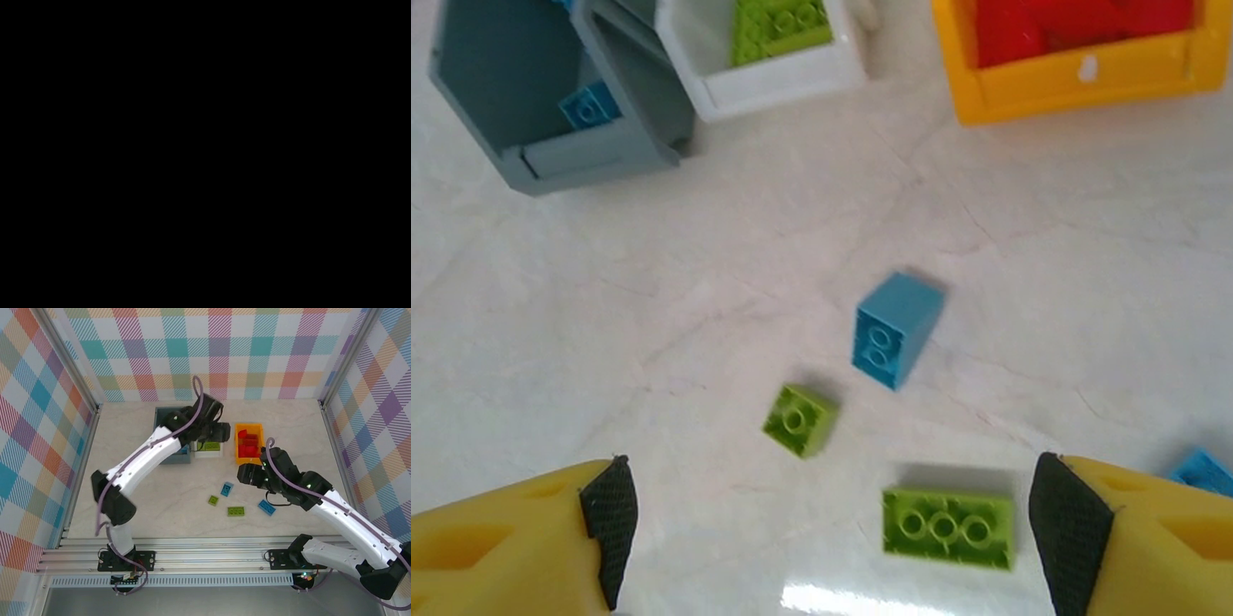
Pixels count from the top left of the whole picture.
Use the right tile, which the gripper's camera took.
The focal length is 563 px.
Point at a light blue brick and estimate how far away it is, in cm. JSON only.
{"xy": [897, 330], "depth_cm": 28.5}
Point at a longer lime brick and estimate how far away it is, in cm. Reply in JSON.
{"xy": [947, 525], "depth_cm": 27.7}
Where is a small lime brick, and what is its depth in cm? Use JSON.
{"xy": [798, 421], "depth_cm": 32.4}
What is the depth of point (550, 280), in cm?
46.4
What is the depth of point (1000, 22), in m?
0.291
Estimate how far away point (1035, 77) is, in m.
0.272
